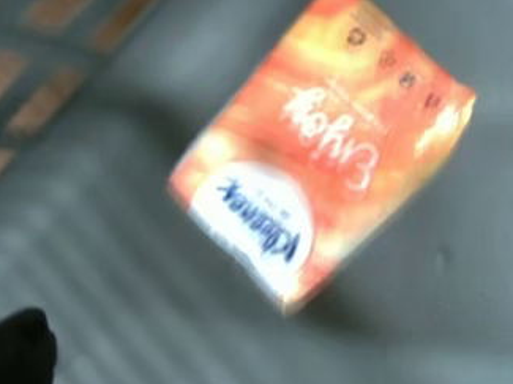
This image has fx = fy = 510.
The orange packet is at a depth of 13.9 cm.
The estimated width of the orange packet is 5.4 cm.
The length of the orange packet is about 7.6 cm.
